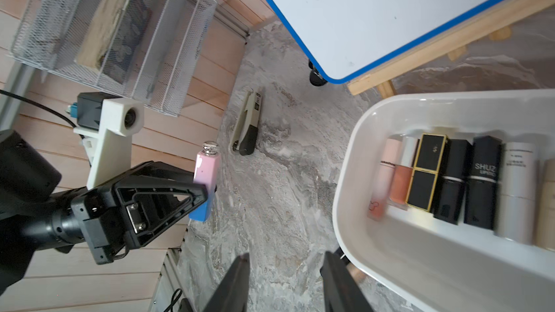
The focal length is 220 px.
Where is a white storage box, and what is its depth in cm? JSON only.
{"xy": [506, 290], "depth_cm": 18.1}
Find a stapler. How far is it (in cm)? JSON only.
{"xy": [245, 133], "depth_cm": 51.3}
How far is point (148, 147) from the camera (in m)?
0.647
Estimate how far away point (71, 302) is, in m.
0.588
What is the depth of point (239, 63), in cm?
78.7
